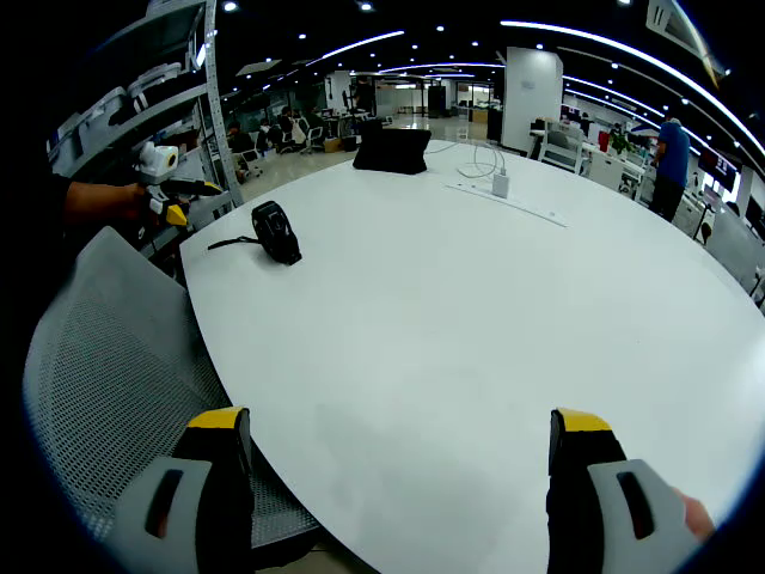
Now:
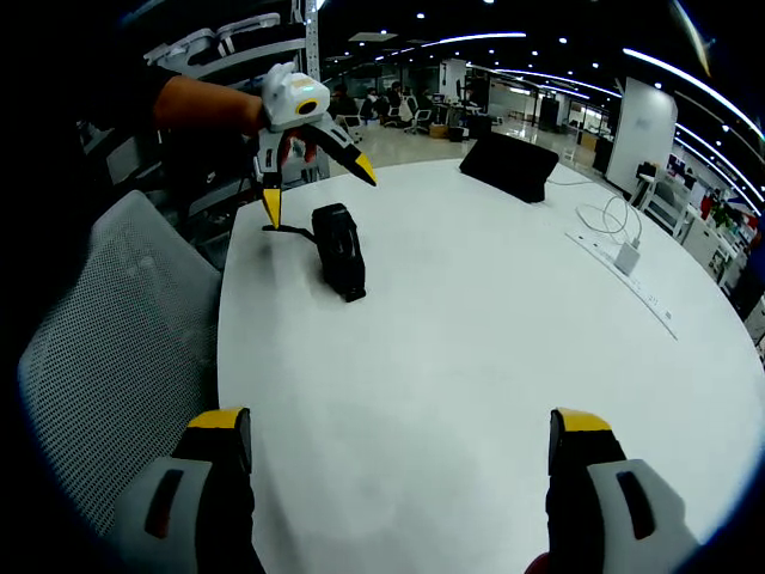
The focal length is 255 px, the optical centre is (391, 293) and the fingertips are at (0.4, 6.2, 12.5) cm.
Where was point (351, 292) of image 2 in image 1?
[291, 257]
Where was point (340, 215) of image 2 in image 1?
[271, 207]
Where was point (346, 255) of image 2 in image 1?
[282, 232]
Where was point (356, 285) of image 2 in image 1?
[294, 252]
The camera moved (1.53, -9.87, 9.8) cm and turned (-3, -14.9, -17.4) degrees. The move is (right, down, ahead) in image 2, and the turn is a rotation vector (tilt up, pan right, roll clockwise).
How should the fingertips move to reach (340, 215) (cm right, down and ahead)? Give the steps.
In image 1: (271, 207)
Lens distortion: too large to triangulate
Depth by eye ≈ 26.0 cm
Right of the camera ≈ -5.5 cm
Down from the camera ≈ -8.3 cm
From the fingertips = (right, down, depth) − fingertips = (-5.5, -8.3, 26.0) − (0.4, 6.2, 12.5) = (-5.9, -14.5, 13.5) cm
Between the fingers? no
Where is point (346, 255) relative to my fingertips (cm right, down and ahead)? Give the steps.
In image 1: (282, 232)
Lens distortion: too large to triangulate
Depth by eye ≈ 26.4 cm
Right of the camera ≈ -4.8 cm
Down from the camera ≈ -4.1 cm
From the fingertips = (right, down, depth) − fingertips = (-4.8, -4.1, 26.4) − (0.4, 6.2, 12.5) = (-5.2, -10.3, 13.9) cm
Between the fingers? no
